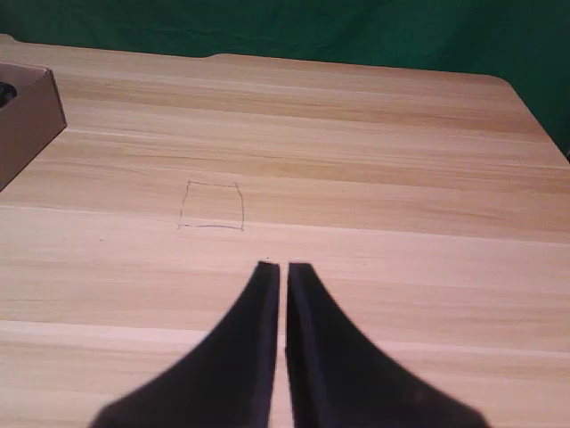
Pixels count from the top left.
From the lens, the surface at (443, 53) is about 1.01 m away.
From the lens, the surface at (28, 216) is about 0.46 m away.
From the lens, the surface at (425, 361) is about 0.37 m away.
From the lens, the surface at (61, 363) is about 0.35 m away.
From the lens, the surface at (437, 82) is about 0.77 m away.
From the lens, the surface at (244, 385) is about 0.06 m away.
